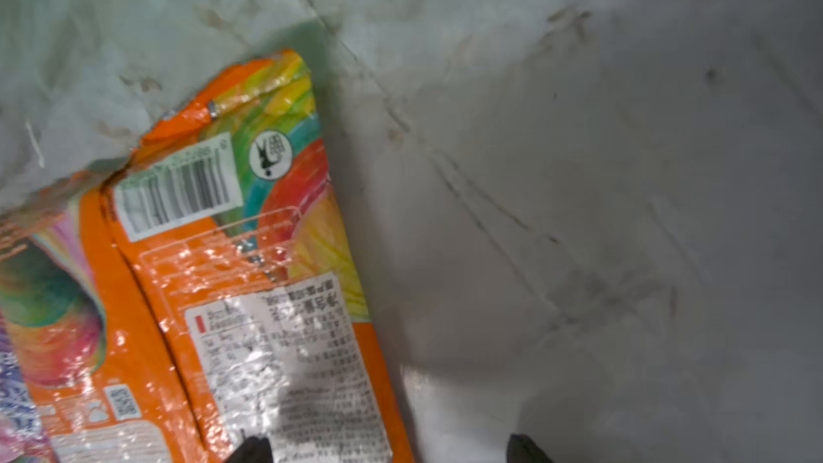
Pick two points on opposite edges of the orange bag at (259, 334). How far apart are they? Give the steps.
Physical size ≈ 6.0 cm
Endpoints: (174, 359), (365, 304)
Size in the image = √((365 - 174)² + (359 - 304)²) = 199 px
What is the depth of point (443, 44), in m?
0.082
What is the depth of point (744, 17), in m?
0.067
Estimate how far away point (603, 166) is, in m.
0.079
